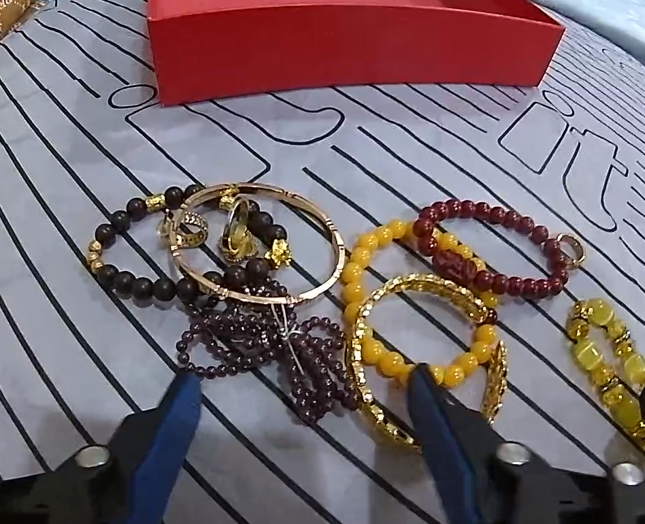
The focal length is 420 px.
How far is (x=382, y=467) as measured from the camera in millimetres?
115

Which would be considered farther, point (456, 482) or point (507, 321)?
point (507, 321)

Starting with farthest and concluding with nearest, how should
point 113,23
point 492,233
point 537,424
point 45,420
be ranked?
point 113,23
point 492,233
point 537,424
point 45,420

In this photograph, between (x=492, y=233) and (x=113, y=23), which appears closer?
(x=492, y=233)

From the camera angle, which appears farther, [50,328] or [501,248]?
[501,248]

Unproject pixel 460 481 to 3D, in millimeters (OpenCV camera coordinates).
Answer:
(28, 44, 72)

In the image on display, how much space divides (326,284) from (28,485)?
109 millimetres

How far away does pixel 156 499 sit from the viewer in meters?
0.071

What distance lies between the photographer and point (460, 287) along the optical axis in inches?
5.80

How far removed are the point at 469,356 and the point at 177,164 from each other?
13.8cm

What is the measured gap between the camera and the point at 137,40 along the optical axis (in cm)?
22.2

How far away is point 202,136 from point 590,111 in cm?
26.5

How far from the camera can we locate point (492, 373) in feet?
0.438

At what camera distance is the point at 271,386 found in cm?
12.5

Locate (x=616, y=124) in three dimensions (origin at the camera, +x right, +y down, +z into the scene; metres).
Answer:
(0.220, -0.101, 0.243)

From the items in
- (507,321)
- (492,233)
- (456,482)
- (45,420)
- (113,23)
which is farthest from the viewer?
(113,23)

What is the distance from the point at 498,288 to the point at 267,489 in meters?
0.108

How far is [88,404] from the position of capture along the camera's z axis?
0.367 ft

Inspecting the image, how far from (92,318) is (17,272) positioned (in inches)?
1.65

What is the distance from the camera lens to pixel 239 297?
0.127 metres

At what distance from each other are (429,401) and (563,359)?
0.078 m

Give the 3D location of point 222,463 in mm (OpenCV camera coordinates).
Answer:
(-29, 59, 110)

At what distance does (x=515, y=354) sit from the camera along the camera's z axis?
0.460 feet
